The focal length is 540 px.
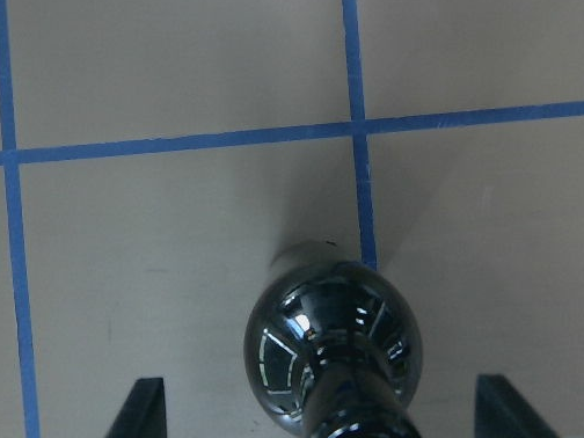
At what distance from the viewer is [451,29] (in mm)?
361

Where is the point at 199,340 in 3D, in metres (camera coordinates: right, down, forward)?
(-0.063, 0.083, 0.369)

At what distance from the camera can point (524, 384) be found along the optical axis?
37.4 centimetres

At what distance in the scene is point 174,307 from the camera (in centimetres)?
36.8

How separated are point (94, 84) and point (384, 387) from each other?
291 millimetres

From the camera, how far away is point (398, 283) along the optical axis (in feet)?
1.211

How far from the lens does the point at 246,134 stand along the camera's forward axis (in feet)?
1.188

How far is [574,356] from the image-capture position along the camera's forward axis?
374mm

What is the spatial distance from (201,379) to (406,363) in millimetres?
190

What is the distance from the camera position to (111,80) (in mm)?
359

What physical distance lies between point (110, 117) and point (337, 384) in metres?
0.265

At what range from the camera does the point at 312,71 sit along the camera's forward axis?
36.1 centimetres

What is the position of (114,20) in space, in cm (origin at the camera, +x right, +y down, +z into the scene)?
(-12.1, -13.6, 35.7)

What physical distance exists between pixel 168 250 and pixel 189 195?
1.60 inches

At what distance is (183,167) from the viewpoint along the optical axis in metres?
0.363

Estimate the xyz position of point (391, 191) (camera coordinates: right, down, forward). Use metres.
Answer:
(0.067, -0.019, 0.366)

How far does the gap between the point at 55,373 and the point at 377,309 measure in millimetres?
257

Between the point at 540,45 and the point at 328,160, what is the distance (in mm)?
163
